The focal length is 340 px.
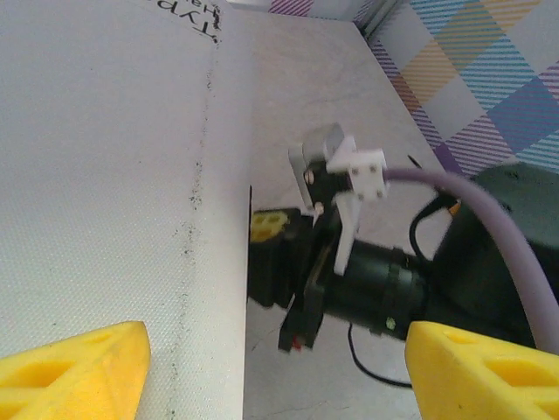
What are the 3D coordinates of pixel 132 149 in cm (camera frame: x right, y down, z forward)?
(-5.1, -2.2, 12.2)

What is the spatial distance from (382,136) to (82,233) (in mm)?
527

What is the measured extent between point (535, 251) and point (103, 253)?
6.34 inches

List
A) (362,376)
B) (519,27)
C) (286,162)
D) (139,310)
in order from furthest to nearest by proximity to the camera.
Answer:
(519,27), (286,162), (362,376), (139,310)

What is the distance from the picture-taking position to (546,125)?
0.528 meters

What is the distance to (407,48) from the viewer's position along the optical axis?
681mm

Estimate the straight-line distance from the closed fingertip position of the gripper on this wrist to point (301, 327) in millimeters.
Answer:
119

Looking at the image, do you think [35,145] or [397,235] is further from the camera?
[397,235]

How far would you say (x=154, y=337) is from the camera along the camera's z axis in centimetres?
10.0

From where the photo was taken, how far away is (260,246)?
0.725 ft

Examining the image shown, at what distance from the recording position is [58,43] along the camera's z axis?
0.125 meters

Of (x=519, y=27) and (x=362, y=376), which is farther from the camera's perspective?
(x=519, y=27)

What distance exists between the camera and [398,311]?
203 millimetres

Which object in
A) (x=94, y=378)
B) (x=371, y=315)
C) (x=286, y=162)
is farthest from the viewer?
(x=286, y=162)

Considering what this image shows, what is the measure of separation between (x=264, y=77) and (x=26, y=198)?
44.2 cm

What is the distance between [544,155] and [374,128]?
270 mm

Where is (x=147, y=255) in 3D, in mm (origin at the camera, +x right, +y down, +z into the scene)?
(-41, 14, 109)

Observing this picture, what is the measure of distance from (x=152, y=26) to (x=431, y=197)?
1.637 feet

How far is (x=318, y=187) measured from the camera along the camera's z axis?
184 mm

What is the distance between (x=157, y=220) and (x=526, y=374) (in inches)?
4.19

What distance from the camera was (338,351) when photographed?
36.1 cm

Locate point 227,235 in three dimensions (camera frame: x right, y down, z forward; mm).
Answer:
(-18, 9, 129)

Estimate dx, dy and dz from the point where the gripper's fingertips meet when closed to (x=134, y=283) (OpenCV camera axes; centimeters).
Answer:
(-4.4, -1.3, 1.1)

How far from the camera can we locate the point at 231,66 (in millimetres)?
169

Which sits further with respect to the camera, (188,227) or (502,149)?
(502,149)

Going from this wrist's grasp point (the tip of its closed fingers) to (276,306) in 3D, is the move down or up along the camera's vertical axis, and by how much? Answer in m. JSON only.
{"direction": "down", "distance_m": 0.063}

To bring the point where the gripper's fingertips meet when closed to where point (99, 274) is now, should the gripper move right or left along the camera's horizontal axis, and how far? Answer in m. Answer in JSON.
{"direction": "left", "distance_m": 0.053}
